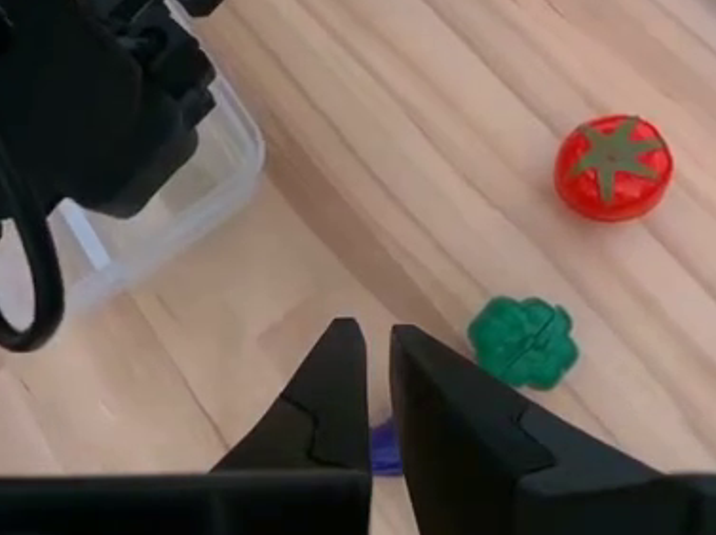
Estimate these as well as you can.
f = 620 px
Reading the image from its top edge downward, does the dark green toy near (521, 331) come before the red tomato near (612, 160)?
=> no
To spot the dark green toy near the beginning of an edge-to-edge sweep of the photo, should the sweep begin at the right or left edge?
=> right
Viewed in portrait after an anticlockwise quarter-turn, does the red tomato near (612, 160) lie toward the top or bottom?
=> top
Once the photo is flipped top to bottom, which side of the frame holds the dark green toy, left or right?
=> right
